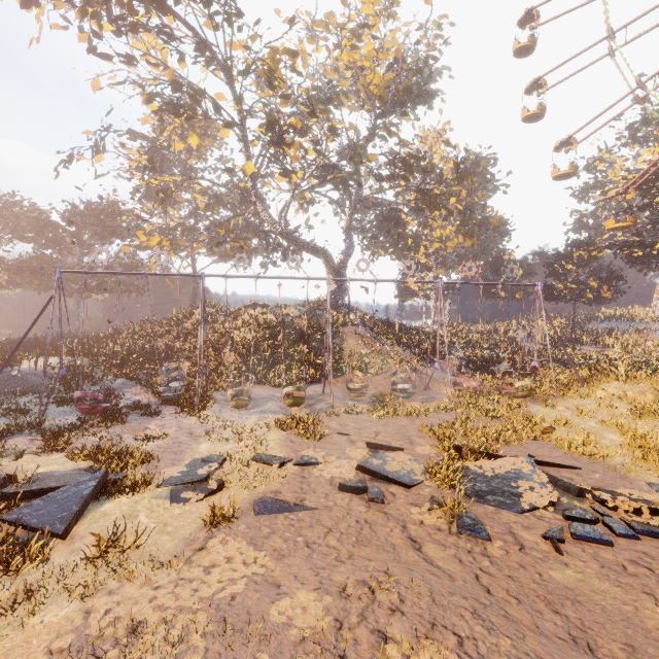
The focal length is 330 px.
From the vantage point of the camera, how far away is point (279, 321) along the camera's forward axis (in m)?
22.8

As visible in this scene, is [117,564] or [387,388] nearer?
[117,564]

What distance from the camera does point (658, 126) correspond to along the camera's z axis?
51.7m

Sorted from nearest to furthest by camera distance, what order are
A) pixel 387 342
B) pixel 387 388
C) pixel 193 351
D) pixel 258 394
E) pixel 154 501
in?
pixel 154 501
pixel 258 394
pixel 387 388
pixel 193 351
pixel 387 342

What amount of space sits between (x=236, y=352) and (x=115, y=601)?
1690 cm

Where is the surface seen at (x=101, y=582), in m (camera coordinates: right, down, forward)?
(-3.52, 3.90, 5.08)

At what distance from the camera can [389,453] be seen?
33.2 feet

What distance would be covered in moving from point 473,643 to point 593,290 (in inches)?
1831

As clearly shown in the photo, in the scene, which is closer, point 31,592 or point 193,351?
point 31,592

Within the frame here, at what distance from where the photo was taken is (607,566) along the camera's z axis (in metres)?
5.76

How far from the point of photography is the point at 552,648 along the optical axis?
4148mm

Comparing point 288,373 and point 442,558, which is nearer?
point 442,558

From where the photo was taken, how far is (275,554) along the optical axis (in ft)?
19.6

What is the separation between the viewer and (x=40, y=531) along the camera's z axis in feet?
19.5

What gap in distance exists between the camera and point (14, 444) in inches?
411

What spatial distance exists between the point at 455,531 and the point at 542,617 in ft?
6.38

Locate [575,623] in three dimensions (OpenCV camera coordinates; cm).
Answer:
(351, 421, 471)

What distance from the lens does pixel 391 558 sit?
5.82m

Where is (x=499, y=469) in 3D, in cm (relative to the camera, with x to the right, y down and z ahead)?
(459, 375, 887)

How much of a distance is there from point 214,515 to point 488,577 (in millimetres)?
5104

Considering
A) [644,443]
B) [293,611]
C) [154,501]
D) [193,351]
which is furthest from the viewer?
[193,351]

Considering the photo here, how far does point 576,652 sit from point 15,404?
1946 cm

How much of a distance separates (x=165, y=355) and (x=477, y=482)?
25808 millimetres
